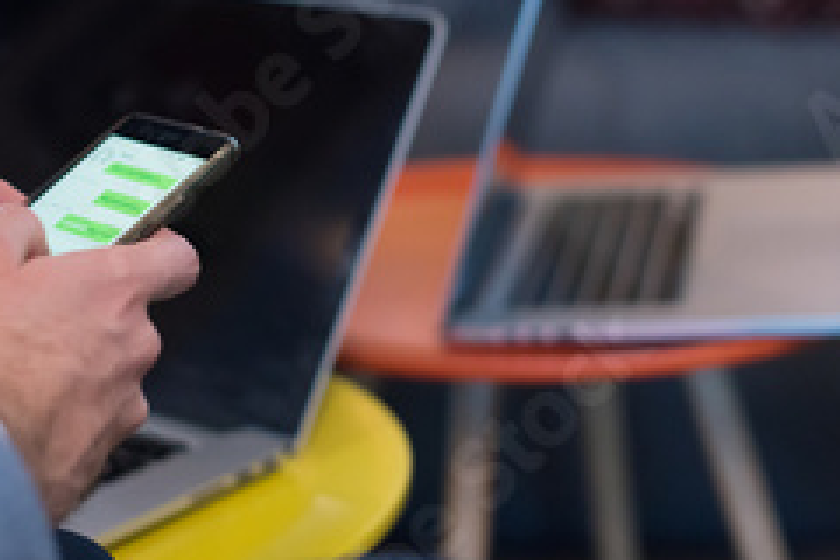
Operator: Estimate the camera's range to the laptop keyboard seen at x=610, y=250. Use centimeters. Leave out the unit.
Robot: 201
